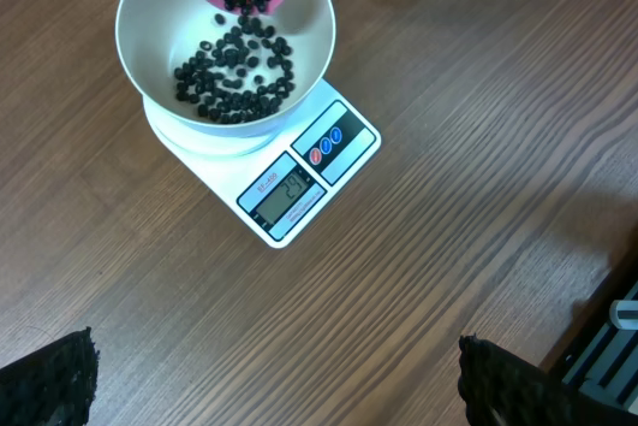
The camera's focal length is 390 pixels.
- alignment move for the bowl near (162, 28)?
1) 107 millimeters right, then 71 millimeters up
2) 107 millimeters left, then 71 millimeters up
3) 107 millimeters left, then 71 millimeters down
4) 107 millimeters right, then 71 millimeters down
- 2) 107 millimeters left, then 71 millimeters up
- How far ahead along the tool axis is the scale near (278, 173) from the TCP?
1) 270 millimeters
2) 179 millimeters
- 1) 270 millimeters
- What is the depth gap between the gripper fingertips and the bowl, along the approach direction only?
1) 638 millimeters
2) 304 millimeters
- 2) 304 millimeters
- What's the left-right separation from the fingertips to the scale?
- 7 millimeters left.
